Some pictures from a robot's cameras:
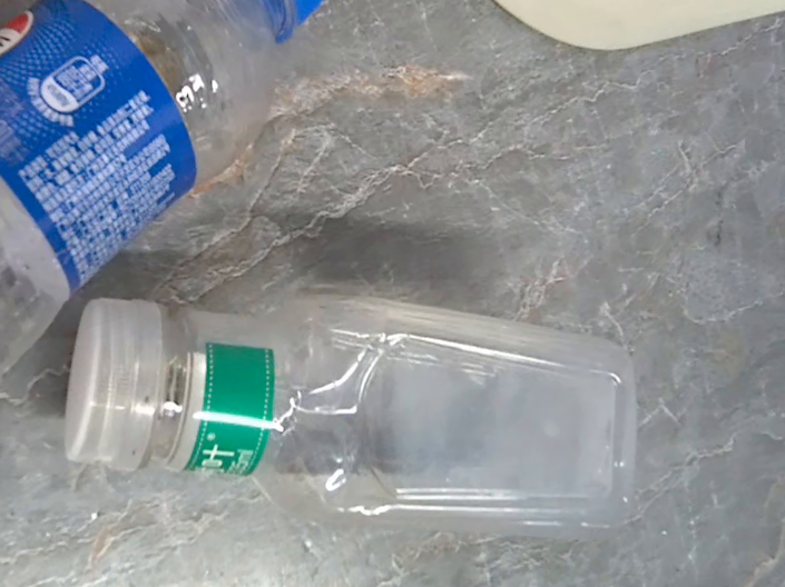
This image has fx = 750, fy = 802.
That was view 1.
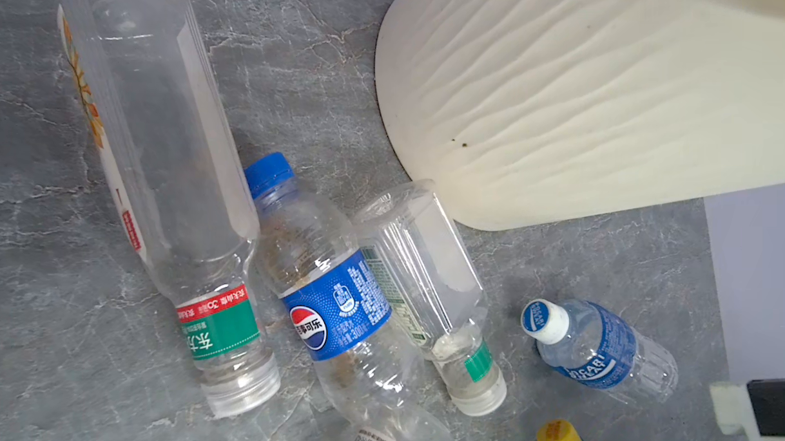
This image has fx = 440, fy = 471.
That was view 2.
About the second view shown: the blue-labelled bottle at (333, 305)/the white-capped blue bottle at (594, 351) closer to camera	blue-labelled bottle
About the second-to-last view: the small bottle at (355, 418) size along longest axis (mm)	161
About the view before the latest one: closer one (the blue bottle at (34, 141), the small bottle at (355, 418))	blue bottle
